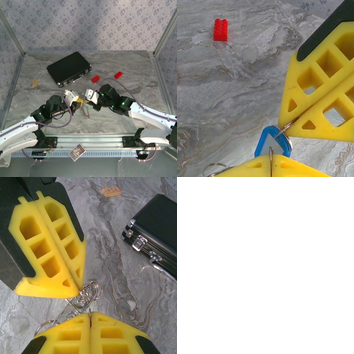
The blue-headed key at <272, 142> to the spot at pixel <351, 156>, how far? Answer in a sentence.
The spot at pixel <351, 156> lies at a distance from the blue-headed key at <272, 142> of about 9.9in.
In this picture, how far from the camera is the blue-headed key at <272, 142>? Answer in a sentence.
The camera sees the blue-headed key at <272, 142> at a depth of 4.3in.
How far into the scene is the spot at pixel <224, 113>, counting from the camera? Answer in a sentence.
The depth of the spot at pixel <224, 113> is 13.1in.
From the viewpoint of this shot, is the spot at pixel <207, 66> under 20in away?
Yes.
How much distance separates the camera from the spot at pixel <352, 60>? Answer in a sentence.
Seen from the camera, the spot at pixel <352, 60> lies at a depth of 3.3in.
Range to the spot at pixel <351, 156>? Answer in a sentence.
From the viewpoint of this photo, the spot at pixel <351, 156> is 12.2in away.
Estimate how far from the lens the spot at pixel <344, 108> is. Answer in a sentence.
Relative to the camera, the spot at pixel <344, 108> sits at a depth of 3.4in.
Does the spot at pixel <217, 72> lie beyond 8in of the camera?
Yes.
